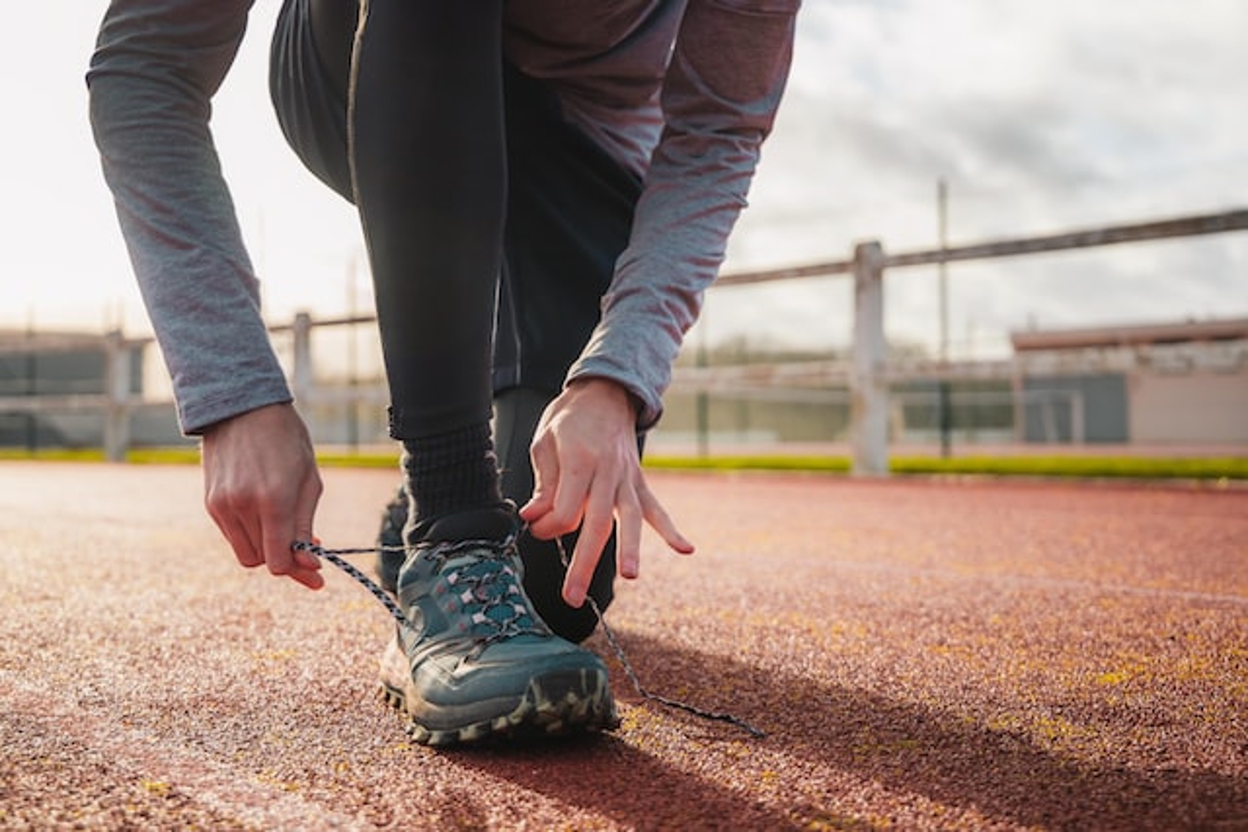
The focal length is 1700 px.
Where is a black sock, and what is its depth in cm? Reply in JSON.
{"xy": [455, 488], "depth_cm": 98.0}
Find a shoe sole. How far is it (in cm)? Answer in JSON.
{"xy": [529, 714], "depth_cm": 90.8}
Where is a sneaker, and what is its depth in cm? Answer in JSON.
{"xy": [484, 653], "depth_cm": 94.0}
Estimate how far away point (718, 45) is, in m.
1.14
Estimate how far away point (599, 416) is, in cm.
91.2
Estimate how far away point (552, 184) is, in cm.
132.7
